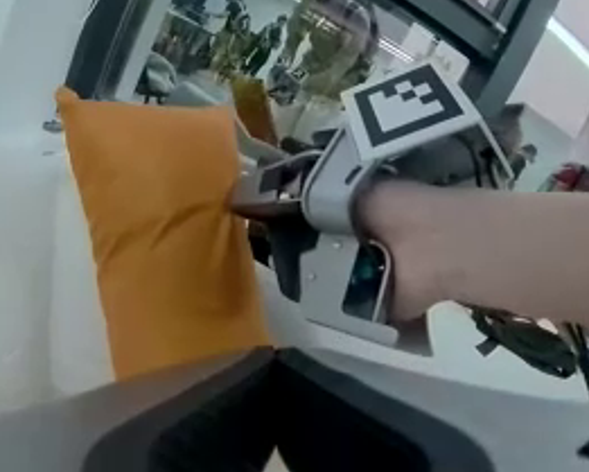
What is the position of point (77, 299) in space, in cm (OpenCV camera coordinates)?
(-26.7, 8.6, 38.1)

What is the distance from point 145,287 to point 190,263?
40 mm

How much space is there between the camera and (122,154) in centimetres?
24.1

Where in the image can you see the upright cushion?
[154,236]

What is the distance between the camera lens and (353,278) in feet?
0.587

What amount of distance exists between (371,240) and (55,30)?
72.2 cm

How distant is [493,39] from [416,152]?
0.792 metres

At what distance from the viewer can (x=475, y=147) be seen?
168mm

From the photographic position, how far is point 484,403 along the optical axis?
0.203 ft

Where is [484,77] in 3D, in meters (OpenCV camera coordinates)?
(0.470, -0.372, 0.719)

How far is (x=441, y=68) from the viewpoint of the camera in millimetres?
176

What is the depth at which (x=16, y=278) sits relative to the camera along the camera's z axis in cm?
32.4

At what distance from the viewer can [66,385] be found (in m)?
0.391

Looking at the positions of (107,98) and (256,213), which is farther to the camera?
(107,98)

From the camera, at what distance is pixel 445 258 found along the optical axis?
0.524 ft

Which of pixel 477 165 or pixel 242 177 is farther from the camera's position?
pixel 242 177

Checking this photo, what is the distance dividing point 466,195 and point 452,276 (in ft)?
0.132
